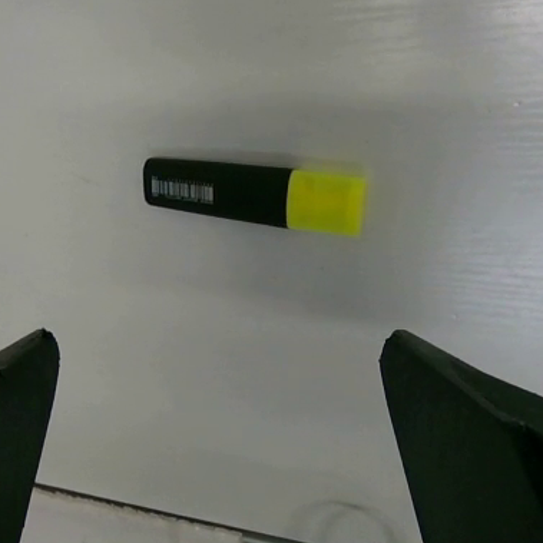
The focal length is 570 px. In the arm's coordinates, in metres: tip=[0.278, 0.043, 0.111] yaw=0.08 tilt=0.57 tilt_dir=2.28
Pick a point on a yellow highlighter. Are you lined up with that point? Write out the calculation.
Yellow highlighter: at (271, 195)
Going straight down, the gripper lands at: (311, 213)
Gap right in the picture ~ -0.019 m
Gap up in the picture ~ 0.006 m
Picture right, in the arm's axes = (cos(yaw), sin(yaw)) = (cos(0.08), sin(0.08)) = (0.997, 0.080)
Picture up, in the arm's axes = (-sin(yaw), cos(yaw)) = (-0.080, 0.997)
Move = gap right * picture right + gap up * picture up = -0.019 * (0.997, 0.080) + 0.006 * (-0.080, 0.997) = (-0.019, 0.004) m
Goal = tip + move = (0.278, 0.043) + (-0.019, 0.004) = (0.259, 0.047) m
Distance to move = sqrt((-0.019)**2 + 0.004**2) = 0.019 m
Lined up (within 0.02 m)? 0.019 < 0.02, so yes
